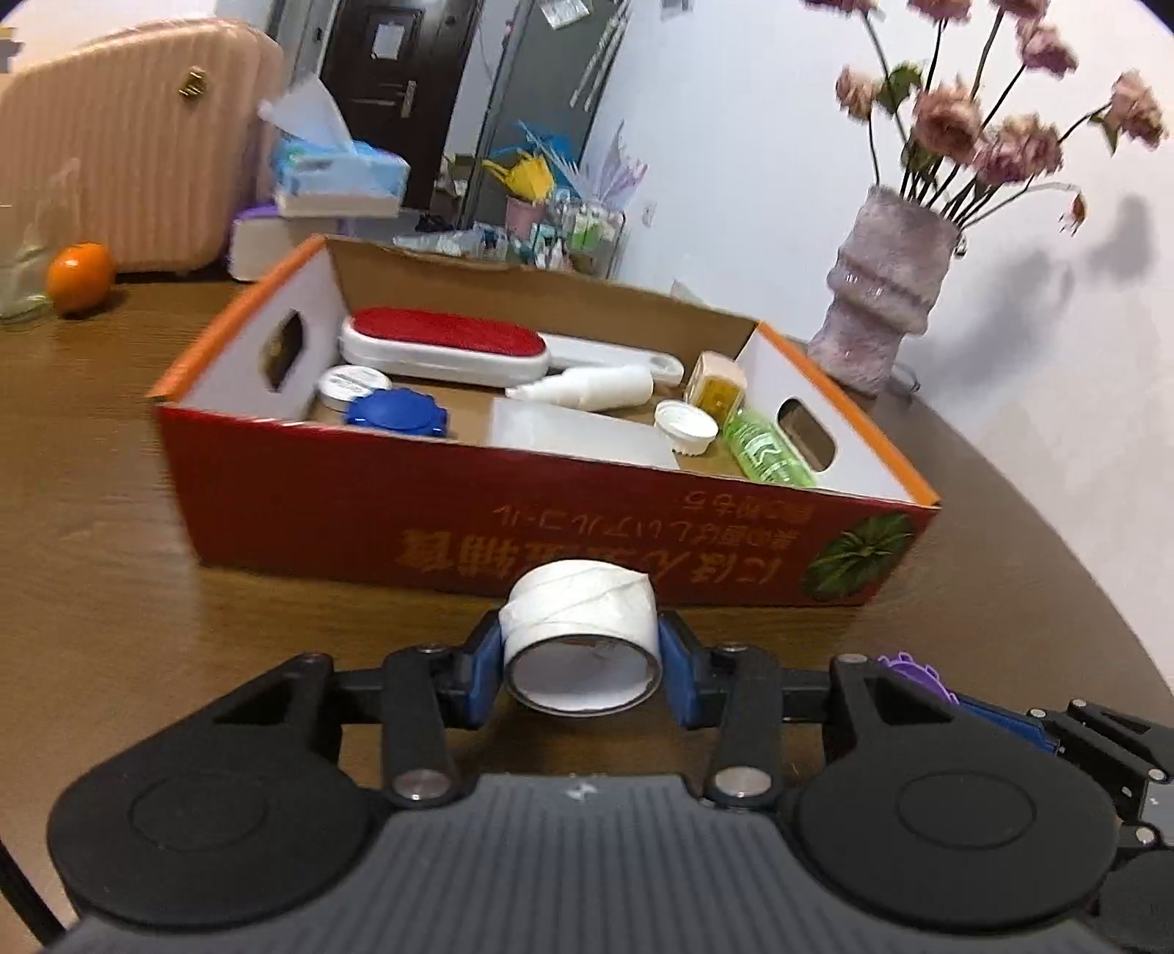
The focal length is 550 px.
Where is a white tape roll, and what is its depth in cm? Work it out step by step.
Location: (580, 634)
Endpoints: (504, 644), (658, 630)
Size in pixels = sqrt((658 - 504)^2 + (644 - 630)^2) = 155 px
Actual size ≈ 3.9 cm
Depth = focal length * actual size / size in pixels = 550 * 3.9 / 155 = 13.8 cm
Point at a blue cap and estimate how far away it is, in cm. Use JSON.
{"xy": [397, 409], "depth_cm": 25.6}
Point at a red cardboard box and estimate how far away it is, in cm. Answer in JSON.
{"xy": [279, 492], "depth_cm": 15.4}
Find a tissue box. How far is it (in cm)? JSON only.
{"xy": [315, 180], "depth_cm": 33.6}
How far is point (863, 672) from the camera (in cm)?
8.9
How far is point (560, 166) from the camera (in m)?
2.126
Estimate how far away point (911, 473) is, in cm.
24.3
